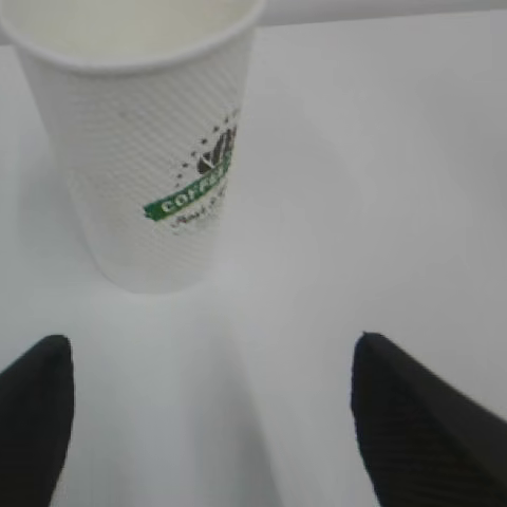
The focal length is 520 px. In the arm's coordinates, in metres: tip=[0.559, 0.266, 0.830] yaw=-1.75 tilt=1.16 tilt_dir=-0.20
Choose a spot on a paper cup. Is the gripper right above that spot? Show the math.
Paper cup: at (141, 124)
Spot straight below the gripper: (198, 489)
Error right in the picture ≈ -0.022 m
Error up in the picture ≈ 0.064 m
Picture right, in the arm's axes = (cos(yaw), sin(yaw)) = (cos(-1.75), sin(-1.75)) = (-0.178, -0.984)
Picture up, in the arm's axes = (-sin(yaw), cos(yaw)) = (0.984, -0.178)
Move = error right × picture right + error up × picture up = -0.022 × (-0.178, -0.984) + 0.064 × (0.984, -0.178) = (0.067, 0.010) m
Goal = tip + move = (0.559, 0.266) + (0.067, 0.010) = (0.626, 0.276) m
Length of the move = √(0.067² + 0.010²) = 0.068 m
Lined up (within 0.02 m)? 0.068 ≥ 0.02, so no
